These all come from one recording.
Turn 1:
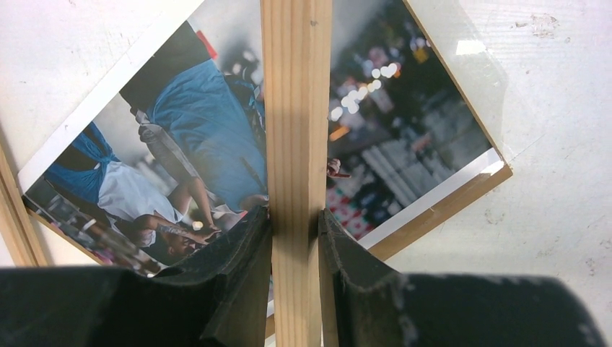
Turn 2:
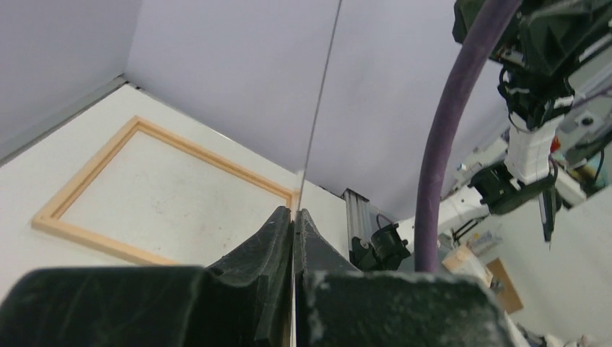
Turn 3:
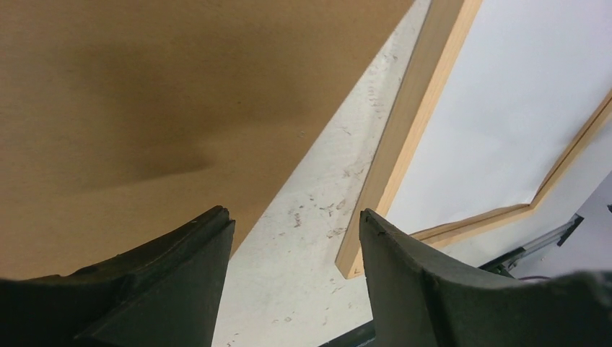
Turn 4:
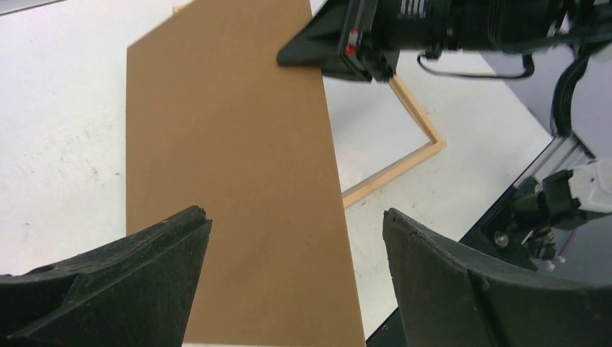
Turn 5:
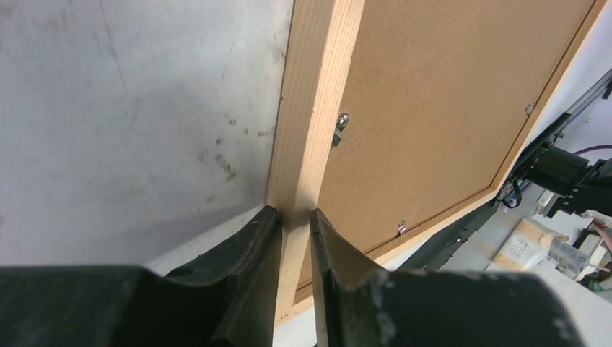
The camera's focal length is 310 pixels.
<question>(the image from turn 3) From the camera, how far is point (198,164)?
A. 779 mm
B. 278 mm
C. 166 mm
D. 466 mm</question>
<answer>C</answer>
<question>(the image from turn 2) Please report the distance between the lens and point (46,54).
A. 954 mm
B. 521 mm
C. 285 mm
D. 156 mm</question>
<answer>B</answer>
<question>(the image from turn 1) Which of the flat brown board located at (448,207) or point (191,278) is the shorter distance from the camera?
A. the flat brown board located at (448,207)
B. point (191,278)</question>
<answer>B</answer>
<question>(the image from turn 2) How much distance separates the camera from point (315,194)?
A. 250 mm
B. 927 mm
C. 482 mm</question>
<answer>B</answer>
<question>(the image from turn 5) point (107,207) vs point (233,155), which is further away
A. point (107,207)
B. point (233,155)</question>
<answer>B</answer>
